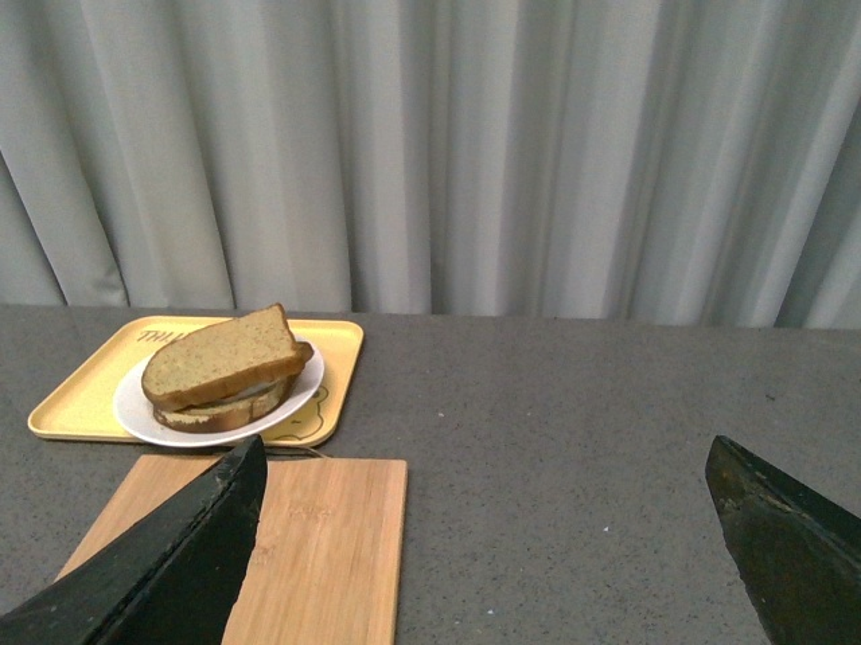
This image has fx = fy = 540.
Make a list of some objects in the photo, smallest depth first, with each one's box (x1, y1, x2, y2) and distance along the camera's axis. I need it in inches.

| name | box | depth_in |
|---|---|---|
| wooden cutting board | [59, 456, 406, 645] | 14.9 |
| bread sandwich | [141, 304, 313, 433] | 19.3 |
| white plate | [113, 347, 324, 447] | 20.2 |
| yellow tray | [28, 316, 363, 447] | 22.0 |
| gray curtain | [0, 0, 861, 328] | 25.8 |

